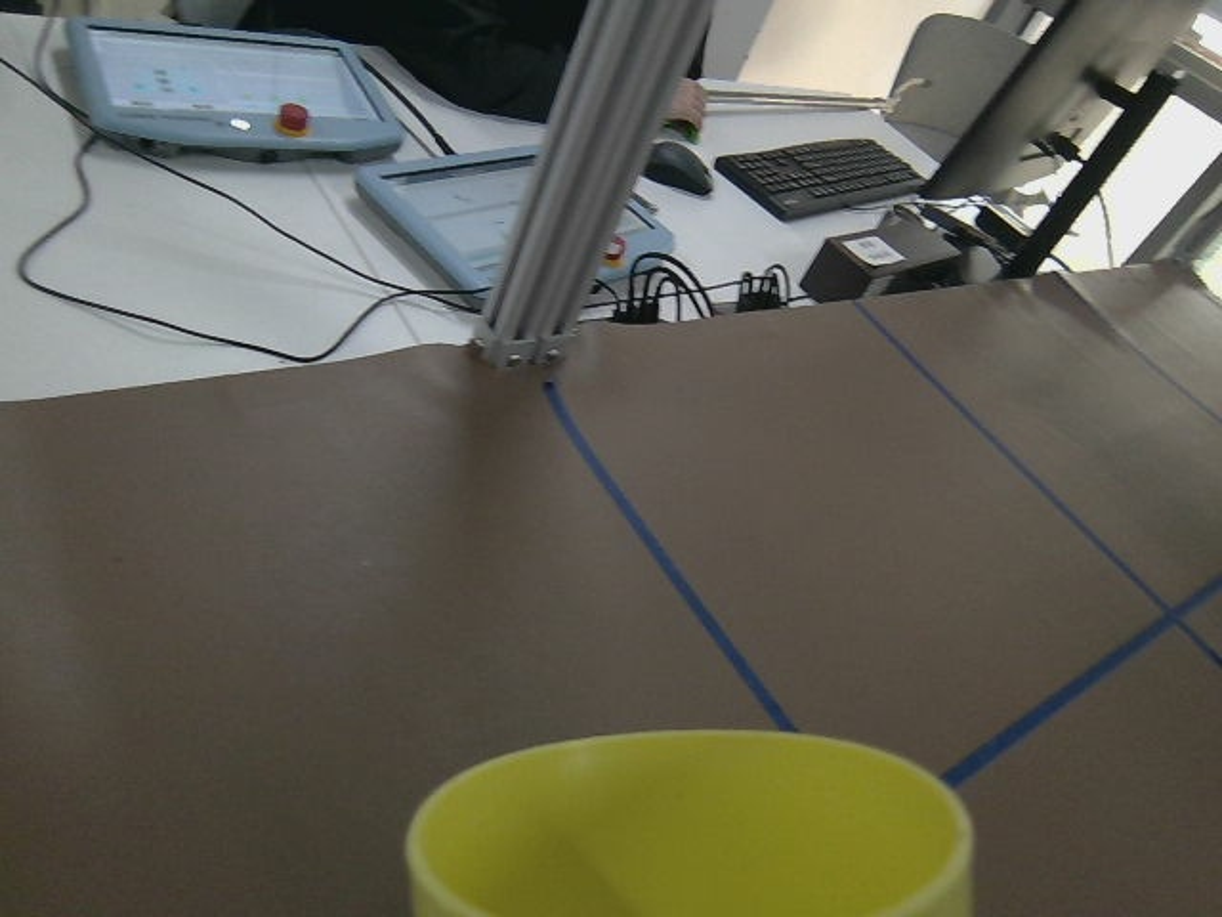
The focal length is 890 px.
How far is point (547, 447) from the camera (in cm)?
58.5
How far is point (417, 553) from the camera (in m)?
0.484
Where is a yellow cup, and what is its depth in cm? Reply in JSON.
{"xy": [711, 822], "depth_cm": 15.3}
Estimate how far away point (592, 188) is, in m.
0.543
